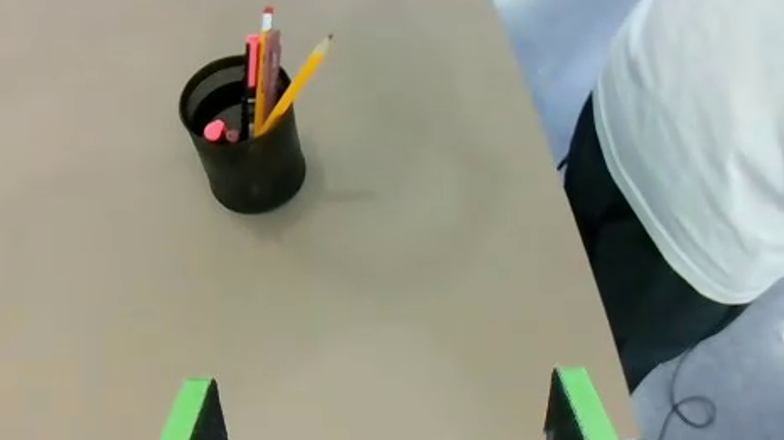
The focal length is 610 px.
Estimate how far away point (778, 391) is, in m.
1.303
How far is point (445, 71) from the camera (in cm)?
56.2
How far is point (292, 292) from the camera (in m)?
0.457
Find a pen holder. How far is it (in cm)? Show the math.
Position in the image: (258, 172)
Endpoints: (214, 61), (276, 207)
Size in the image = sqrt((276 - 214)^2 + (207 - 61)^2) = 159 px
Physical size: about 12.4 cm
Depth = focal length * physical size / size in the image = 610 * 12.4 / 159 = 47.6 cm
